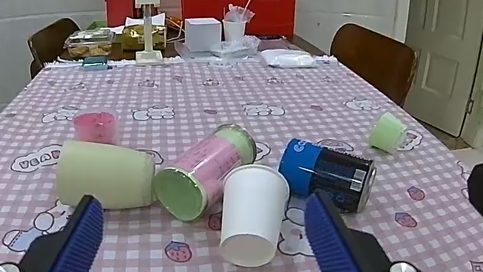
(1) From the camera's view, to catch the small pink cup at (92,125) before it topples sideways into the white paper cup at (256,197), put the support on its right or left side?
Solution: right
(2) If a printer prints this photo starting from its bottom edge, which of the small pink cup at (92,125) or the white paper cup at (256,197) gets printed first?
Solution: the white paper cup
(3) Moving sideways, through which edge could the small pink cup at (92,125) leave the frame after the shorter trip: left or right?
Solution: left
